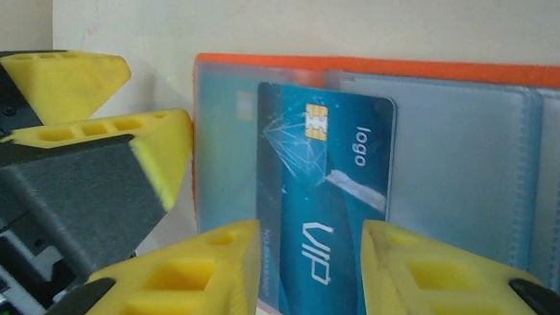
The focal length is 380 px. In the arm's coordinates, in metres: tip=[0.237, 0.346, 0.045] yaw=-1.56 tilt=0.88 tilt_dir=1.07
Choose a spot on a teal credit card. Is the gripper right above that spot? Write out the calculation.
Teal credit card: pixel (325, 150)
Where the gripper would land: (380, 209)
Error right in the picture ≈ -0.022 m
Error up in the picture ≈ 0.015 m
Picture right, in the arm's axes = (cos(yaw), sin(yaw)) = (cos(-1.56), sin(-1.56)) = (0.011, -1.000)
Picture up, in the arm's axes = (-sin(yaw), cos(yaw)) = (1.000, 0.011)
Move = error right × picture right + error up × picture up = -0.022 × (0.011, -1.000) + 0.015 × (1.000, 0.011) = (0.015, 0.022) m
New position = tip + move = (0.237, 0.346) + (0.015, 0.022) = (0.252, 0.368) m
Distance to move = √(0.015² + 0.022²) = 0.027 m
Lined up (within 0.02 m)? 0.027 ≥ 0.02, so no
